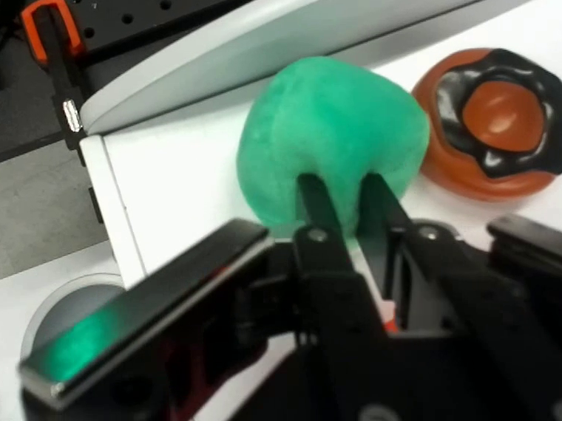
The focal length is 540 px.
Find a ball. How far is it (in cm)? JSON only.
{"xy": [325, 118], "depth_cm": 16.8}
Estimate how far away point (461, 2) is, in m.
0.233
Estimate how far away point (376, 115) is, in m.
0.171
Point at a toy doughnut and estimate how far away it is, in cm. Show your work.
Position in the image: (503, 115)
Edge pixels: (488, 49), (504, 199)
Apparent size = sqrt((504 - 488)^2 + (199 - 49)^2) = 151 px
Physical size ≈ 5.6 cm
Distance from the camera = focal length * physical size / apparent size = 540 * 5.6 / 151 = 20.0 cm
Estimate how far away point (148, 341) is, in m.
0.092
